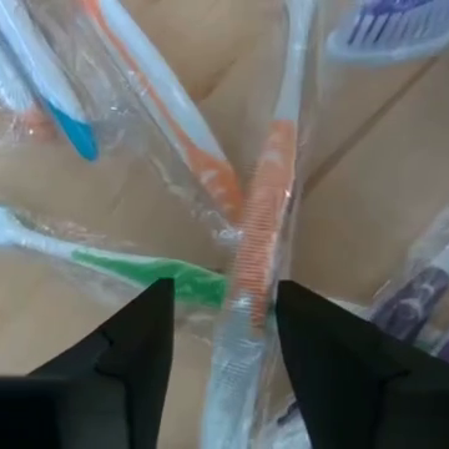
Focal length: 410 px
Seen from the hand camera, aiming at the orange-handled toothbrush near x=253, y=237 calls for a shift up.
